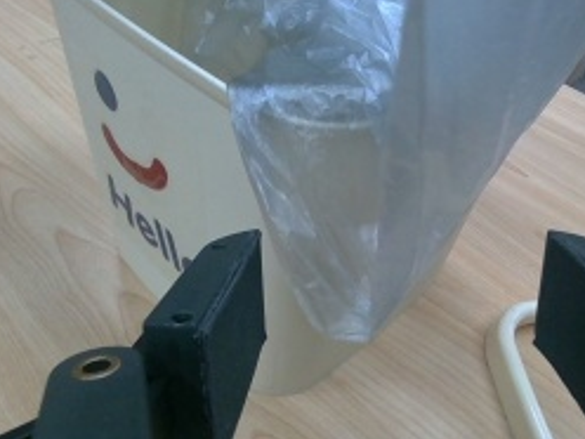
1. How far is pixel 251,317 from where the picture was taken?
approximately 9.0 centimeters
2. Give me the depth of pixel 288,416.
approximately 21.9 centimeters
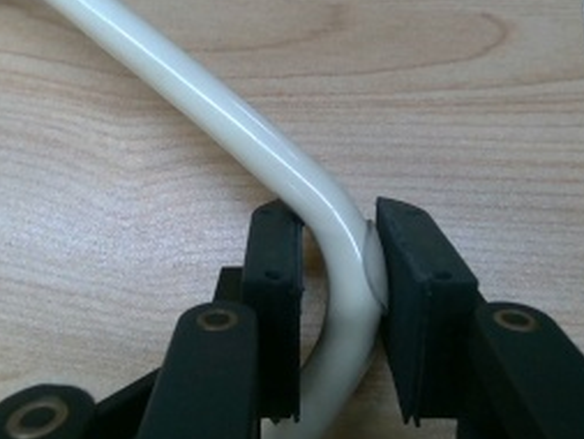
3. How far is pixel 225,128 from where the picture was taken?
approximately 8.8 centimeters
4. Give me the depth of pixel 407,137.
approximately 12.2 centimeters
